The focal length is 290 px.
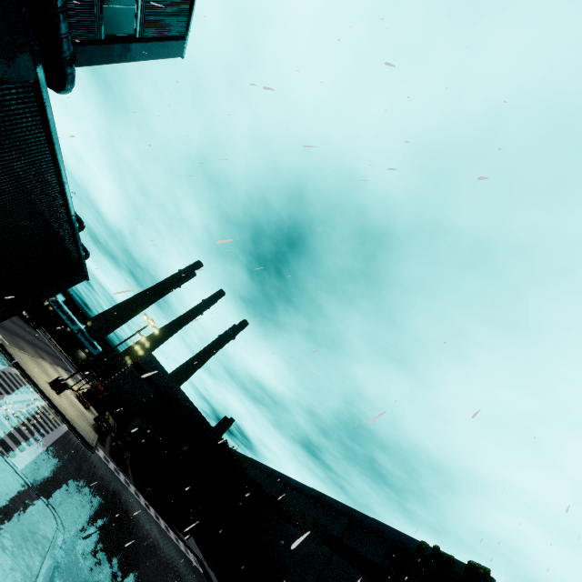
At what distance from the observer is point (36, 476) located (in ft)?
37.3

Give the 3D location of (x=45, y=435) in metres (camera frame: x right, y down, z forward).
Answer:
(-13.47, 7.89, 15.93)

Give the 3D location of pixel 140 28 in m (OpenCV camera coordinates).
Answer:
(-6.56, -11.43, 12.68)

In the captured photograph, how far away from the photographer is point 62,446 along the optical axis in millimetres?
17219

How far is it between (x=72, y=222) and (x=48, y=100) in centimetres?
347

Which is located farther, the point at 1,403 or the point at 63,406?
the point at 63,406

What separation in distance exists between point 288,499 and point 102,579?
83.3 feet

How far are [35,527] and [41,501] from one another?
1744 mm

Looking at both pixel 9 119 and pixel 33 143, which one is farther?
pixel 33 143

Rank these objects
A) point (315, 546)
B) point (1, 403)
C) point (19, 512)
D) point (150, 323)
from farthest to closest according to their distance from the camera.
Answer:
point (150, 323) → point (315, 546) → point (1, 403) → point (19, 512)

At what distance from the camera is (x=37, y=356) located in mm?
36125

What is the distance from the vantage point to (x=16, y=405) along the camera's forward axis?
1554 cm

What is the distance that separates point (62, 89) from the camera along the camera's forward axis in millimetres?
11633

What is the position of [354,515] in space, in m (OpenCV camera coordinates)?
(5.27, 18.70, 24.28)

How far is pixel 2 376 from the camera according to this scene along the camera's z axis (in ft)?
55.7

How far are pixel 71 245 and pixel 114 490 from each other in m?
20.2

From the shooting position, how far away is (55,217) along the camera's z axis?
652cm

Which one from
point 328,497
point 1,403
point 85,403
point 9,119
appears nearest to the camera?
point 9,119

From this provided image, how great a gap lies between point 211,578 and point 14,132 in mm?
34491

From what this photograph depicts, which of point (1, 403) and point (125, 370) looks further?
point (125, 370)

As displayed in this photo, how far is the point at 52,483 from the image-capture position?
12.1 meters

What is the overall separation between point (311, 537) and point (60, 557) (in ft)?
76.8

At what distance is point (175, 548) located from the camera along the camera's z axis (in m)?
23.2
